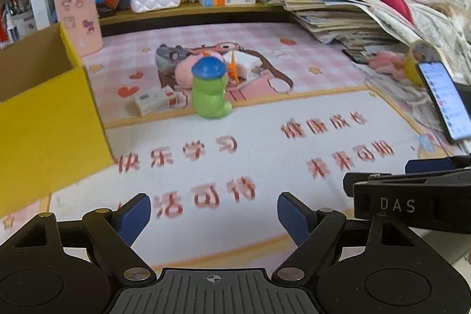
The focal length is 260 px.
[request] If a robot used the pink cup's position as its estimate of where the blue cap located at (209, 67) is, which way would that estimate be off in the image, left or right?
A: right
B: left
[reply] B
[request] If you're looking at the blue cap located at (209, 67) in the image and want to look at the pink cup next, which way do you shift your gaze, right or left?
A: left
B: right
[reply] A
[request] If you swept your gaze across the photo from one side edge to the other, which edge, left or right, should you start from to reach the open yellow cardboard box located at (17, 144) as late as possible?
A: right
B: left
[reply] A
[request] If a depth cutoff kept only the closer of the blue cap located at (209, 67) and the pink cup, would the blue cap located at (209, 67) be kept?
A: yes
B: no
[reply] A
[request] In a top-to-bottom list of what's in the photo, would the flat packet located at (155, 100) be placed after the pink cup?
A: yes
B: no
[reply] A
